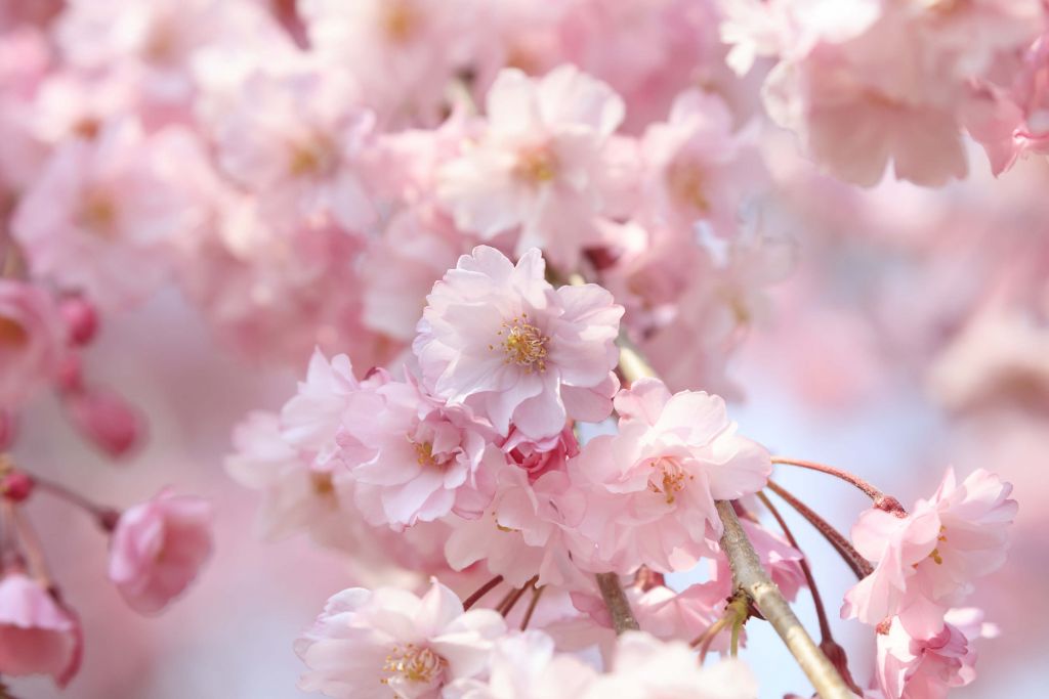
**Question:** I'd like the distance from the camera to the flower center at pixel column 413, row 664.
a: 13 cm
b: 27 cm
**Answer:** b: 27 cm

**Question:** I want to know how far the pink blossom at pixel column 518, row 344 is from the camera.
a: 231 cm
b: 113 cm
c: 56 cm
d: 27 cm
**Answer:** d: 27 cm

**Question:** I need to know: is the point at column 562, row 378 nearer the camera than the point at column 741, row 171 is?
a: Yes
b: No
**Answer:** a: Yes

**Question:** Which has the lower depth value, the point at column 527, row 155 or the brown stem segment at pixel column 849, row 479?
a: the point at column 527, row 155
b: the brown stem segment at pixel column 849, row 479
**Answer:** b: the brown stem segment at pixel column 849, row 479

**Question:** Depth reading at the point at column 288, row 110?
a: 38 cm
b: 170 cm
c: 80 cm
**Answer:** a: 38 cm

